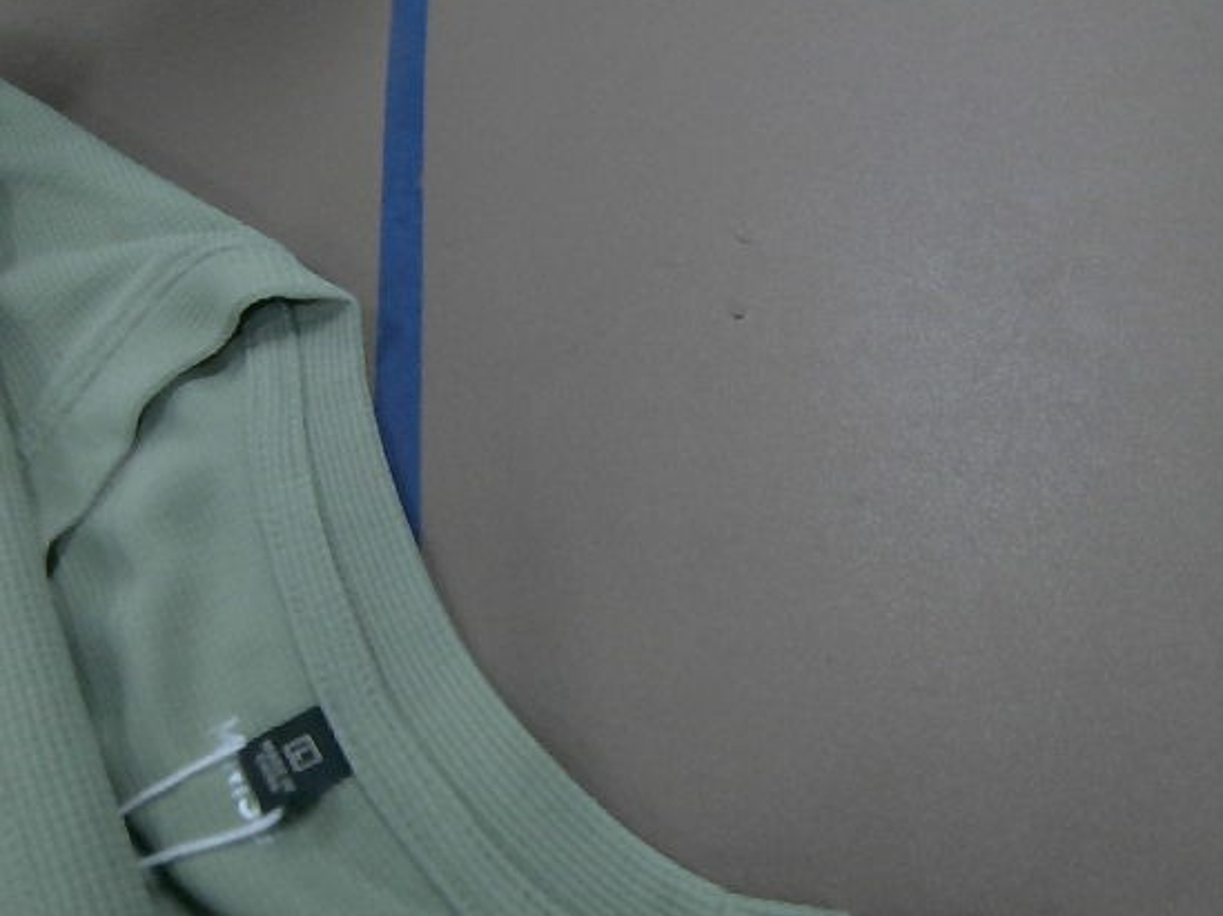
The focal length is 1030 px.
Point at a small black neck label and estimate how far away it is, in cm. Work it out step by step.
Position in the image: (295, 763)
Opposite edges: (275, 726), (312, 802)
Apparent size = √((312 - 275)² + (802 - 726)²) = 85 px
Actual size ≈ 1.6 cm
Distance = focal length · actual size / apparent size = 1030 · 1.6 / 85 = 19.4 cm
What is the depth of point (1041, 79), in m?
0.25
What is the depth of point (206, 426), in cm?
21.9
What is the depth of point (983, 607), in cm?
18.7
